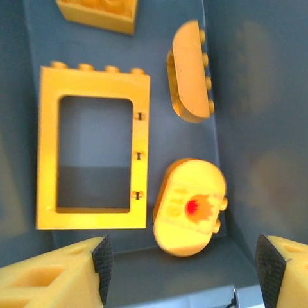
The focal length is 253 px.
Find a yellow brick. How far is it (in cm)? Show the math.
Position in the image: (100, 13)
Endpoints: (64, 17), (135, 17)
Size in the image = 135 - 64 = 71 px
Real size ≈ 4.9 cm
Depth = focal length * real size / size in the image = 253 * 4.9 / 71 = 17.5 cm
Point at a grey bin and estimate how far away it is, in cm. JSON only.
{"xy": [272, 96], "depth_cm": 12.0}
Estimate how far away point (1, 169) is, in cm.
12.1
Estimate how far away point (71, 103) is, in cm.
17.7
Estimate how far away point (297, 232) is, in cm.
11.0
